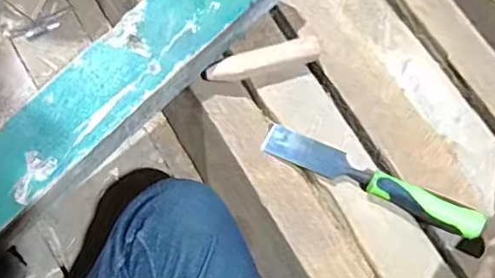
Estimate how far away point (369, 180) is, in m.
0.587
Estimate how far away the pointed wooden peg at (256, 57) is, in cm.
66.1
